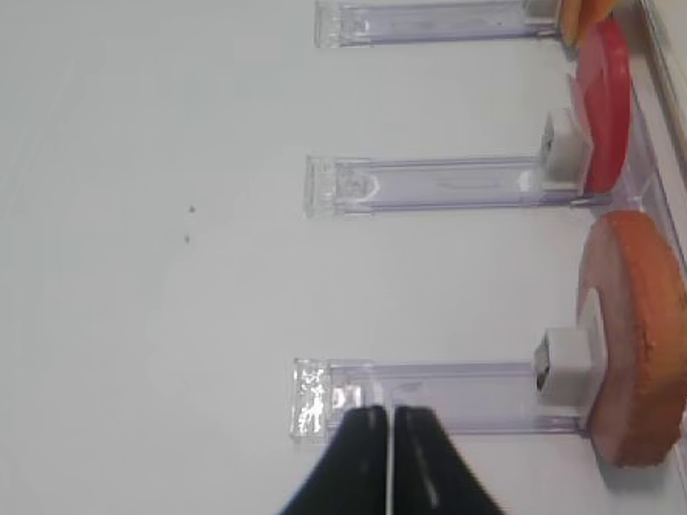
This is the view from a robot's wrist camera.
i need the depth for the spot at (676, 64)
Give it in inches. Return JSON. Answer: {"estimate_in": 16.7}
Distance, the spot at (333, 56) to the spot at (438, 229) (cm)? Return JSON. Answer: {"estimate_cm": 14.3}
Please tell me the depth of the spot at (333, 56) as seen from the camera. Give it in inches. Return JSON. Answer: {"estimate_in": 17.7}
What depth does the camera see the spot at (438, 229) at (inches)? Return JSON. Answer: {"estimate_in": 14.6}
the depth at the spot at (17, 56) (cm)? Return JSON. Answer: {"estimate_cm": 46.7}
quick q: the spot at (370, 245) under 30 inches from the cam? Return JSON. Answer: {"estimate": true}
